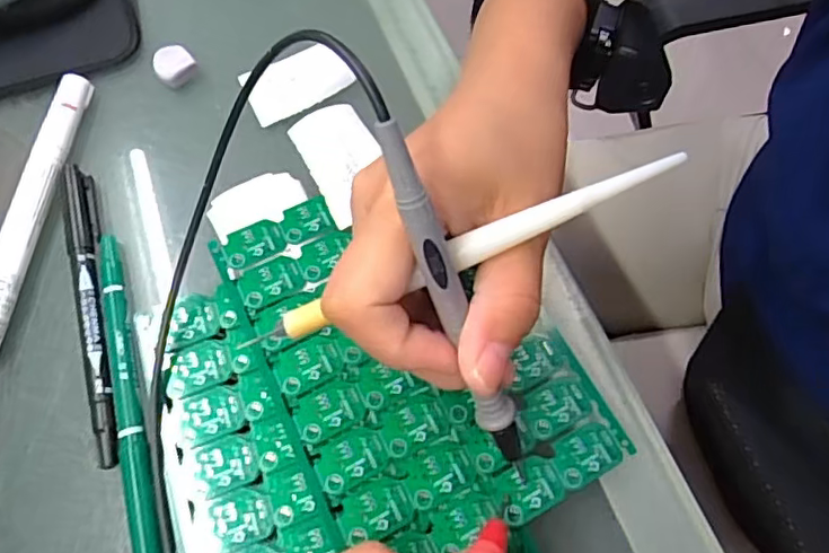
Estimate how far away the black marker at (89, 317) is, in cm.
27.7
